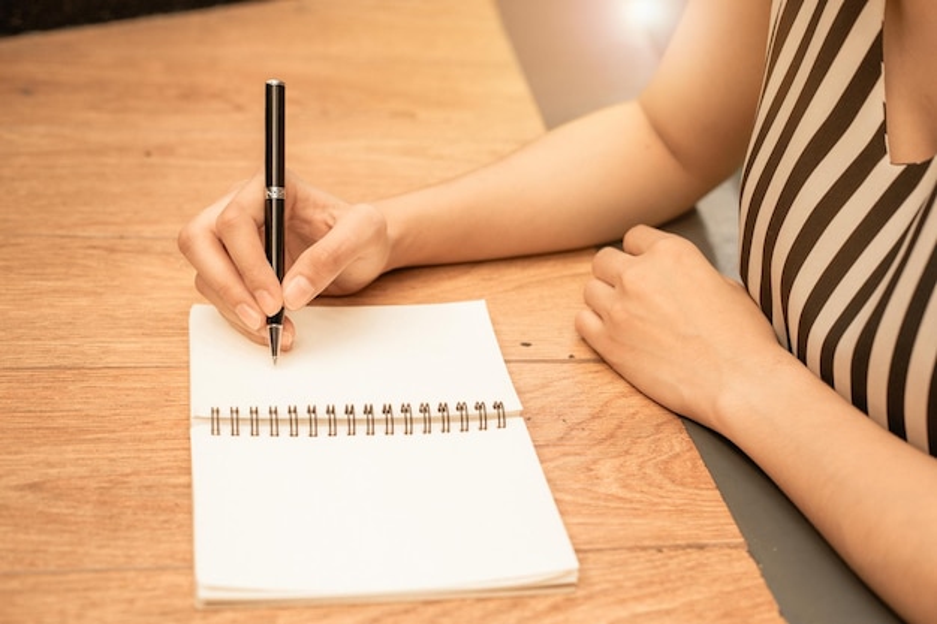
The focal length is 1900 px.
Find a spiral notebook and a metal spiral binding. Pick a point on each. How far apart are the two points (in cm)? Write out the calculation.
Spiral notebook: at (367, 463), depth ≈ 81.9 cm
Metal spiral binding: at (352, 419), depth ≈ 84.2 cm
Difference across the image ≈ 1.9 cm
Depth difference = 84.2 - 81.9 = 2.3 cm
Straight-line distance = √(difference across the image² + depth difference²) = √(1.9² + 2.3²) = 3.0 cm
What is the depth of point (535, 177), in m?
1.028
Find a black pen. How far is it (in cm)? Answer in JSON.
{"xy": [276, 199], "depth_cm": 89.4}
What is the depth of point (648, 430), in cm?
87.6
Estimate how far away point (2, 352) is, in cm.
89.0
